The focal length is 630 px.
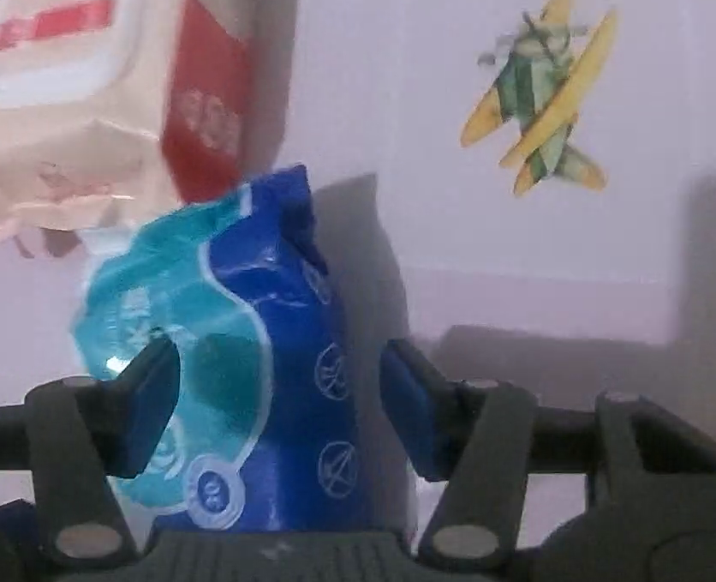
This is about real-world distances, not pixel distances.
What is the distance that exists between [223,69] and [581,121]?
11.8cm

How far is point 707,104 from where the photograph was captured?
174mm

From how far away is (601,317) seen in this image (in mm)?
180

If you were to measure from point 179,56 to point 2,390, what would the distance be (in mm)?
164

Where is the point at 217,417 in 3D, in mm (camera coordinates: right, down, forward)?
(-36, 34, 163)

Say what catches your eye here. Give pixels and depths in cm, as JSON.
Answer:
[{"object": "pink sheet", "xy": [525, 238], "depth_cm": 19.0}, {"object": "blue wipes pack", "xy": [259, 367], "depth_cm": 16.2}]

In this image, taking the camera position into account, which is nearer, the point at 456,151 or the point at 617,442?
the point at 617,442

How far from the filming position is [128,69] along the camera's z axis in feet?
0.603

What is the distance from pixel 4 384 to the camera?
0.797ft

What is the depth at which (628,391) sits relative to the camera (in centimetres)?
17.4

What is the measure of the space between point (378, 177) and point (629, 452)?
14.7cm

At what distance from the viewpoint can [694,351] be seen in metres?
0.169

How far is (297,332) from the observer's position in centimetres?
16.5

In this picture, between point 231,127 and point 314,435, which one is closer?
point 314,435

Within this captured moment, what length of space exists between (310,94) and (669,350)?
14.7 centimetres

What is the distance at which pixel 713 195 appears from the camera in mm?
172

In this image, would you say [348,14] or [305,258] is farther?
[348,14]

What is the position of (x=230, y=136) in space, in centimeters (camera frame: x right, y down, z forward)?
(-4.3, -5.2, 20.9)
